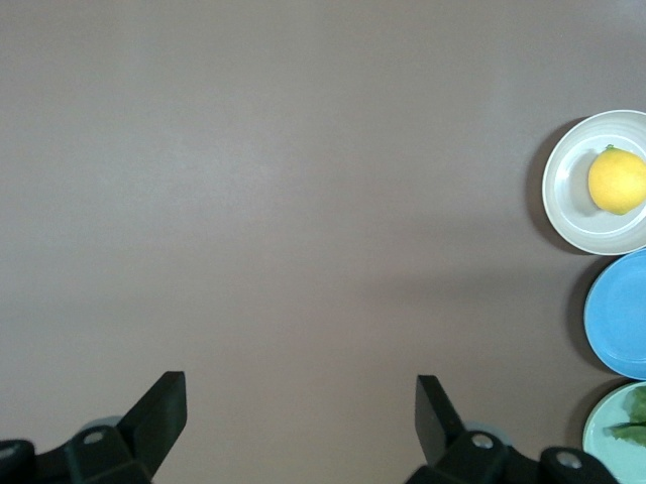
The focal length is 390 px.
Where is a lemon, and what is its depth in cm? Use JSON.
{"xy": [618, 171], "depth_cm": 49.8}
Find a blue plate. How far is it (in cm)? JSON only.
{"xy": [616, 305], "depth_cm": 57.2}
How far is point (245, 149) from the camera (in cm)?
56.2
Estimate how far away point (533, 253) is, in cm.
57.1
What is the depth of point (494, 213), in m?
0.56
